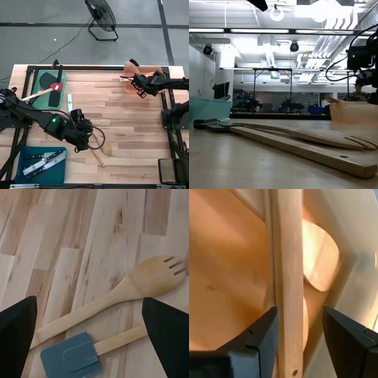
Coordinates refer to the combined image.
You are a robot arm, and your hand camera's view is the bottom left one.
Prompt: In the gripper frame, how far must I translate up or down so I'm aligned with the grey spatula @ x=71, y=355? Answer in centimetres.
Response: Down by 15.9 cm.

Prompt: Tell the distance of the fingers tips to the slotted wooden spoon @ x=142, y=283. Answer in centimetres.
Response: 21.1 cm.

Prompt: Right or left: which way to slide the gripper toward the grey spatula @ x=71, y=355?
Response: Left.

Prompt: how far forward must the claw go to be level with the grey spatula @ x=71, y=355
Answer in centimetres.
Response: 13.6 cm.

